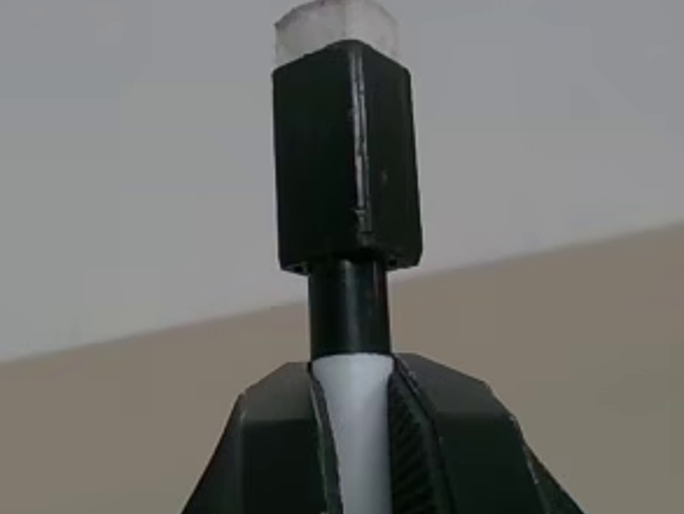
### point (197,505) further from lens than point (320,251)
Write 1 for yes and 0 for no.
0

### Which one is closer to the lens, point (334,503) or point (374,38), in this image? Reply in plain English.
point (334,503)

### What's the extra depth of point (407,162) beyond point (304,512)? Reply in plain English.
I'd say 4.3 centimetres.

### What's the distance between the black-capped marker at (344,190) and point (304,512)? Reply in plain English.
Just about 4.5 centimetres.

### The black-capped marker at (344,190) — depth? Reply in plain English.
The black-capped marker at (344,190) sits about 10.3 centimetres away.

### Is the separation between point (269,498) and the camera under 3 centimetres? Write 1 for yes and 0 for no.
0

### What's the spatial distance between point (407,162) and point (269,498)? Reply in plain English.
Looks like 5.3 centimetres.

